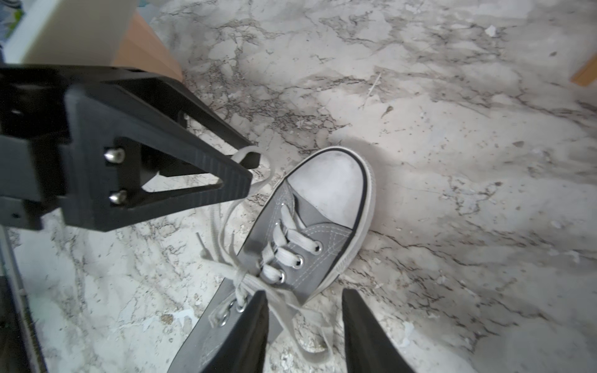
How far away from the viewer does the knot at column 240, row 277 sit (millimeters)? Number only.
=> 152
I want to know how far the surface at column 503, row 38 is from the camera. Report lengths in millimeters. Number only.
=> 198
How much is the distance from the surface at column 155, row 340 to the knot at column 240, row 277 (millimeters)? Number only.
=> 159
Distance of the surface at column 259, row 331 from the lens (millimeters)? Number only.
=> 82
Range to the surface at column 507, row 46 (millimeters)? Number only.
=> 195
